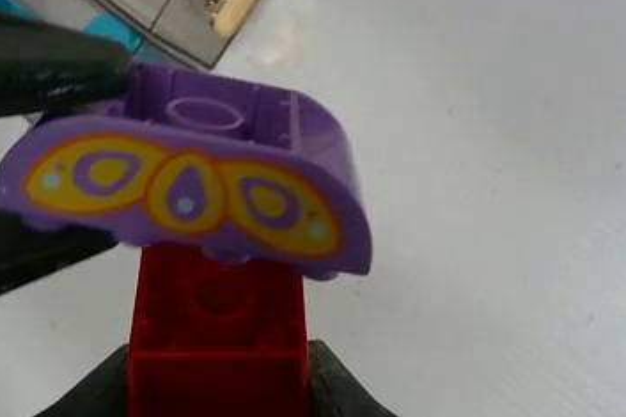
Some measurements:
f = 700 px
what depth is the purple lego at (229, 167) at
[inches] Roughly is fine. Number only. 4
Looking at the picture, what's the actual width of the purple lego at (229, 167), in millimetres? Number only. 52
